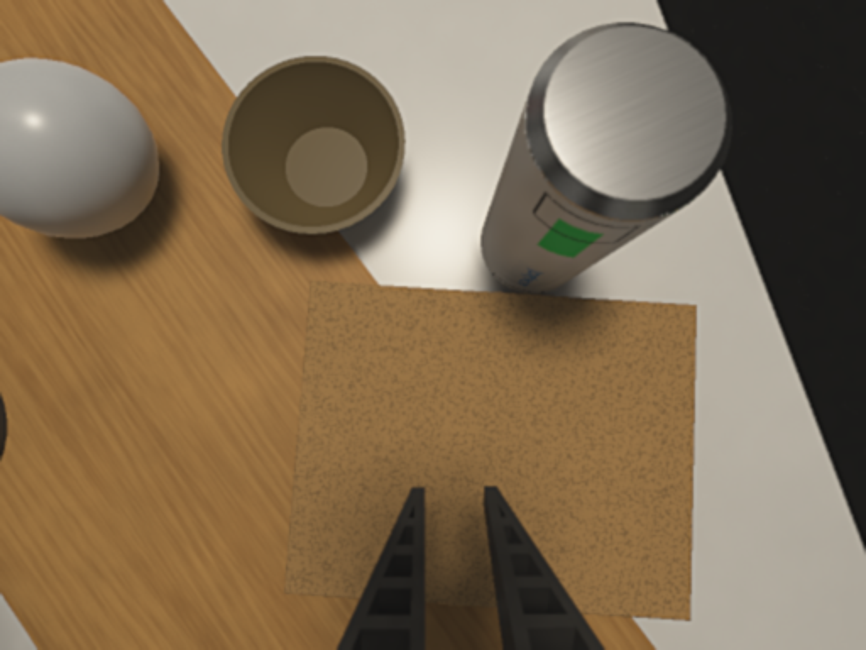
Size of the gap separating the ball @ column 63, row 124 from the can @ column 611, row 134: 15.4 cm
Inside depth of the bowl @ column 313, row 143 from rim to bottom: 2.8 cm
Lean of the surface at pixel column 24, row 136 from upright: 67 degrees
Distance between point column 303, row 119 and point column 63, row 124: 10.2 cm
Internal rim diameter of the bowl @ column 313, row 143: 7.9 cm
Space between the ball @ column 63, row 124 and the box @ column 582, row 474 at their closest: 8.8 cm
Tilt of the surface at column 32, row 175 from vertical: 52 degrees
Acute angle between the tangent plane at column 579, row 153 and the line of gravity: 90 degrees
